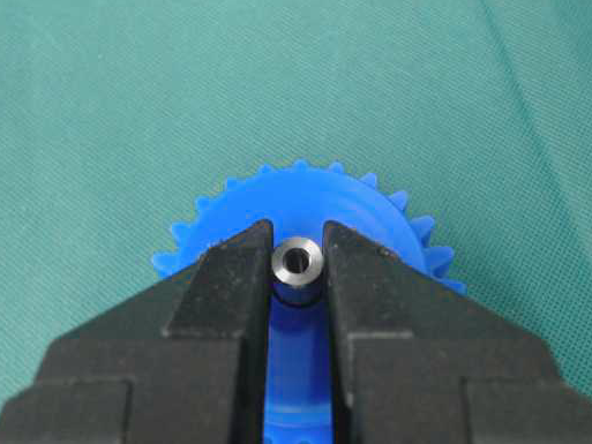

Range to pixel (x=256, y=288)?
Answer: 0.116m from the camera.
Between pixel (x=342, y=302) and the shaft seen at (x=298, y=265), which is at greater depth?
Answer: The shaft seen at (x=298, y=265).
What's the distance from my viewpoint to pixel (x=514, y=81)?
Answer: It's about 0.244m away.
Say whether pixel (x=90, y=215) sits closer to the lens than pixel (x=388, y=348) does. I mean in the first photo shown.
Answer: no
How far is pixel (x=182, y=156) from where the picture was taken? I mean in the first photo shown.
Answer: Pixel (x=182, y=156) sits about 0.236m away.
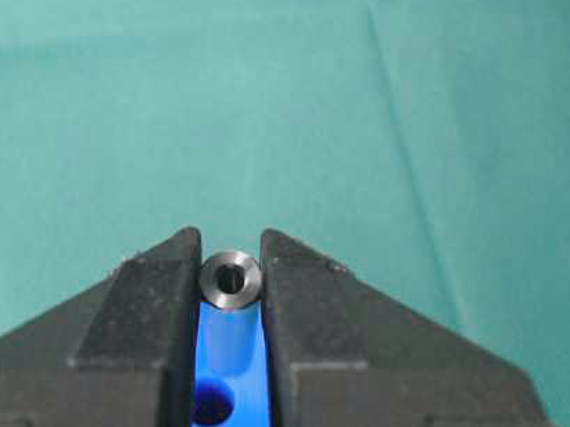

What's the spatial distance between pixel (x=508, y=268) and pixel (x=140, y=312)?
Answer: roughly 0.210m
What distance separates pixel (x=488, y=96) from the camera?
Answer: Looks like 0.335m.
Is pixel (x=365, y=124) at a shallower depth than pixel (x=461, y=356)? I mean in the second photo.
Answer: no
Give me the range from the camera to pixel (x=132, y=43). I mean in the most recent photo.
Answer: It's about 0.340m away.
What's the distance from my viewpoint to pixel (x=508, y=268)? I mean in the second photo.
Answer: That's 0.301m.
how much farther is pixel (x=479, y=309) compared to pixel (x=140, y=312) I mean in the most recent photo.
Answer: The gap is 0.182m.
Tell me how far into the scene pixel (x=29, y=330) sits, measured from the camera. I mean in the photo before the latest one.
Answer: Maybe 0.213m.
